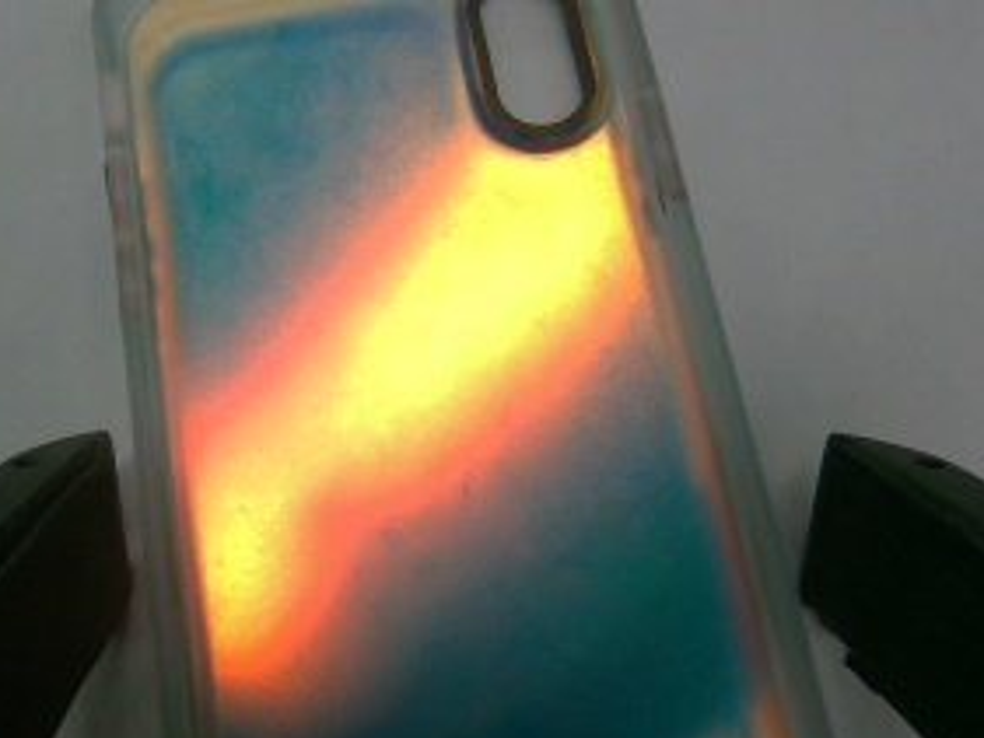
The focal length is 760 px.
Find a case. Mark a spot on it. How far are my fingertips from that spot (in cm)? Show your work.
Where the fingertips would meet: pixel (454, 470), depth: about 11.4 cm
Case: pixel (435, 459), depth: about 9.0 cm
Forward = object depth - fingertip depth = 9.0 - 11.4 = -2.4 cm
Right of the fingertips: about -0.4 cm
Down from the fingertips: about -0.3 cm
Total distance = sqrt(forward^2 + right^2 + down^2) = sqrt((-2.4)^2 + (-0.4)^2 + (-0.3)^2) = 2.5 cm
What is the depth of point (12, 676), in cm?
6.7
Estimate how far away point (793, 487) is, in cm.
8.8
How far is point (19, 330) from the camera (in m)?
0.104
